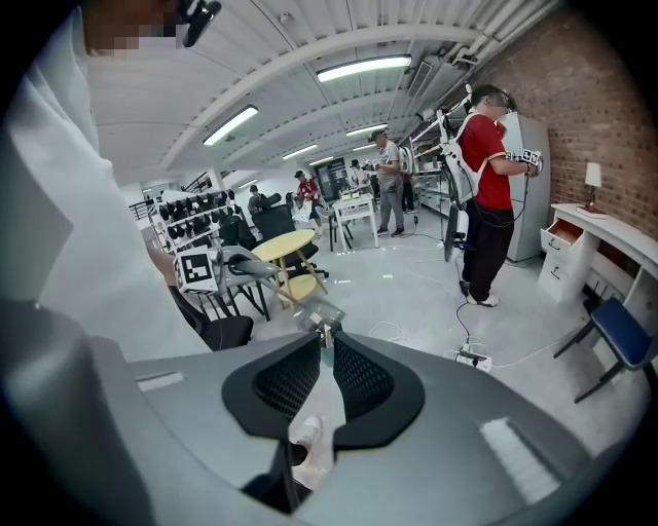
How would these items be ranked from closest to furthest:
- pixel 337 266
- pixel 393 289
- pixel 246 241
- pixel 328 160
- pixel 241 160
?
pixel 393 289, pixel 337 266, pixel 246 241, pixel 241 160, pixel 328 160

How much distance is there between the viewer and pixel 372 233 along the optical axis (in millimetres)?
2873

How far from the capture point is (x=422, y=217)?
305.0 centimetres

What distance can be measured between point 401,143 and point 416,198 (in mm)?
2879

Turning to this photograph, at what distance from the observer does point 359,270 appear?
72.95 inches

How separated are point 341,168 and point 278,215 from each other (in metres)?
4.22

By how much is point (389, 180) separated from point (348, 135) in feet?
9.35

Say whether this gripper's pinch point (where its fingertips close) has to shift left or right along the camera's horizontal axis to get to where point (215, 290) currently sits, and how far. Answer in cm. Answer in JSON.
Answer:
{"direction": "left", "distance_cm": 21.0}

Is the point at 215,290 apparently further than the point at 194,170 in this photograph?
No

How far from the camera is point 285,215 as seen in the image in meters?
1.89

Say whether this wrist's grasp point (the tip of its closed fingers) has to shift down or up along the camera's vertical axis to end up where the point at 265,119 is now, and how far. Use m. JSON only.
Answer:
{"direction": "up", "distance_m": 2.827}

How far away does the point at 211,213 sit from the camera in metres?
2.80

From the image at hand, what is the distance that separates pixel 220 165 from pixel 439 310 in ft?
17.46

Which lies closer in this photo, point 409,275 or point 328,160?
point 409,275

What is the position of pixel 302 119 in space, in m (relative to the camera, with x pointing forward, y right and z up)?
(2.742, -0.581, 3.004)

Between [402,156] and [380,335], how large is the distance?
90.42 inches

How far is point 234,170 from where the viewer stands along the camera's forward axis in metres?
3.87

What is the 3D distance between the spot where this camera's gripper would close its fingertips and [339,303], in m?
1.39

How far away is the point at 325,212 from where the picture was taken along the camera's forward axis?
248.9 cm

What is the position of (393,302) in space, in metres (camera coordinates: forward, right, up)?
(1.266, 0.555, -0.402)

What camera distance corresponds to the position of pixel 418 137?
101.46 inches

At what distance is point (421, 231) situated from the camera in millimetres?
2407

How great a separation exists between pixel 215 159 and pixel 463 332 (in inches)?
216.20

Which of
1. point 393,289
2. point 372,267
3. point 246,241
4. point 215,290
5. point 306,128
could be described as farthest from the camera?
point 306,128

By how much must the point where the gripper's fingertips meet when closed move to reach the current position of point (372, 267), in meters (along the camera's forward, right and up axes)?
(1.737, 0.533, -0.084)

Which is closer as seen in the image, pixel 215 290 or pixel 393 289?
pixel 215 290

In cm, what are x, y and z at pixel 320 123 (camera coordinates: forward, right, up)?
(333.1, -23.5, 345.9)
